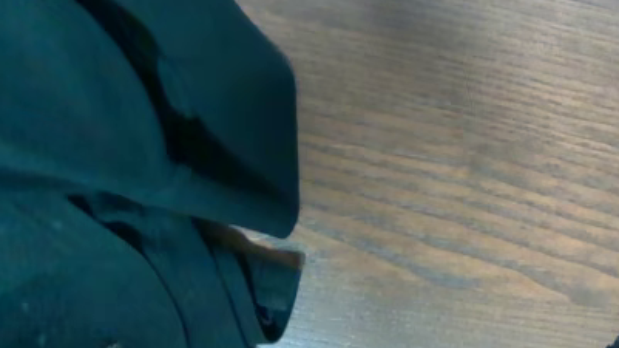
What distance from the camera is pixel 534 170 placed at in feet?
0.945

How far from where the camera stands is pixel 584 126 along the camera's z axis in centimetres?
29.3

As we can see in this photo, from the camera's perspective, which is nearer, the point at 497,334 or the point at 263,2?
the point at 497,334

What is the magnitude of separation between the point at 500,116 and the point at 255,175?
0.493ft

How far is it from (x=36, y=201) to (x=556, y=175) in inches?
10.84

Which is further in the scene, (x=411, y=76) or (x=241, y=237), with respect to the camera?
(x=411, y=76)

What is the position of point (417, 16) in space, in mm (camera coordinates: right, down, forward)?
(67, -98, 307)

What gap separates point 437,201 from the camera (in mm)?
285

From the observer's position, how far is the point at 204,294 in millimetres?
249

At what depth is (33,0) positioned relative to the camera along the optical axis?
0.243 meters

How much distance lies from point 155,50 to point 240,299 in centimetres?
14.3

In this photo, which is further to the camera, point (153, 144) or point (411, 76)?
point (411, 76)

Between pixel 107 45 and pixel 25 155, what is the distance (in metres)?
0.063

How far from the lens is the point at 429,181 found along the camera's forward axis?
0.944 ft

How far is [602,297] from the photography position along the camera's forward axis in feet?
0.896

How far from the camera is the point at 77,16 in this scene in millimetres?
250

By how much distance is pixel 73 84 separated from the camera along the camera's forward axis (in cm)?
24.0

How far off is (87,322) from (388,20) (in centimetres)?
23.4

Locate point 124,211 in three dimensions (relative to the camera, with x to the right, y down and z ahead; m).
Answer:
(-0.087, 0.018, 0.248)

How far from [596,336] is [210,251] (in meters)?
0.221

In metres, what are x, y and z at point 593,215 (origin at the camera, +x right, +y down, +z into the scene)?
(0.171, 0.025, 0.282)
